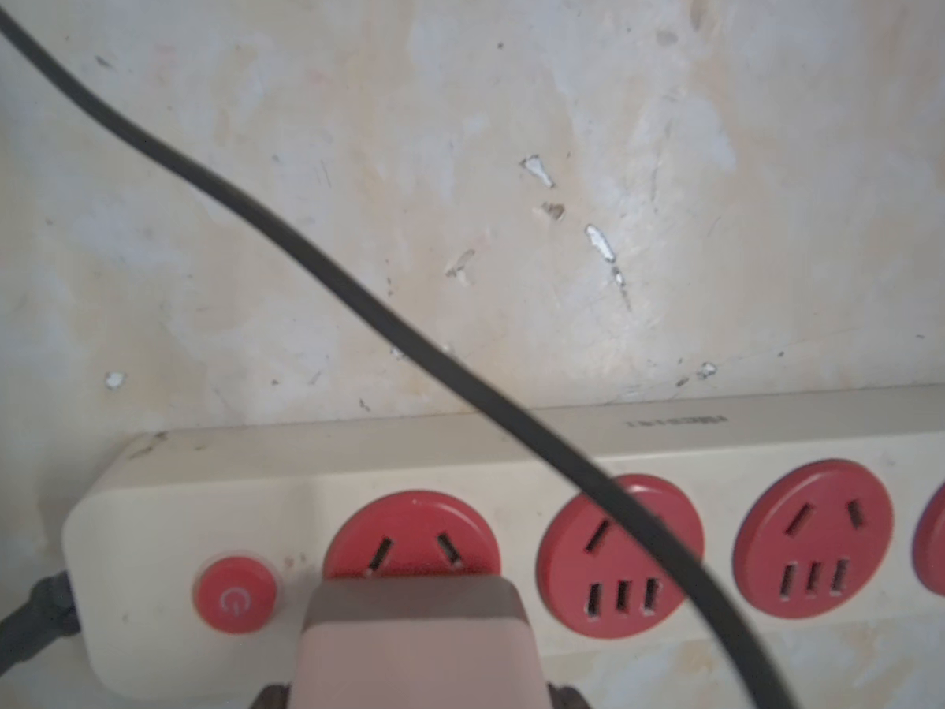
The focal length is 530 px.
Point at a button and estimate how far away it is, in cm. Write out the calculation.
Pixel: (236, 595)
Edges: (192, 595), (277, 595)
Size in pixels = 277 − 192 = 85 px
Physical size ≈ 1.5 cm
Depth = focal length × physical size ÷ size in pixels = 530 × 1.5 ÷ 85 = 9.4 cm
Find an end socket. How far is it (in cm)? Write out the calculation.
Pixel: (411, 539)
Edges: (334, 535), (491, 531)
Size in pixels = √((491 − 334)² + (535 − 531)²) = 157 px
Physical size ≈ 3.0 cm
Depth = focal length × physical size ÷ size in pixels = 530 × 3.0 ÷ 157 = 10.1 cm
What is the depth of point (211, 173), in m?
0.10
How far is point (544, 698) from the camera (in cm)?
7.7
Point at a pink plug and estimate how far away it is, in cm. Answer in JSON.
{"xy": [411, 637], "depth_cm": 8.5}
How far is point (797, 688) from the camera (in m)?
0.17
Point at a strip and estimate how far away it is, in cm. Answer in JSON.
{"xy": [775, 436], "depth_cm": 11.2}
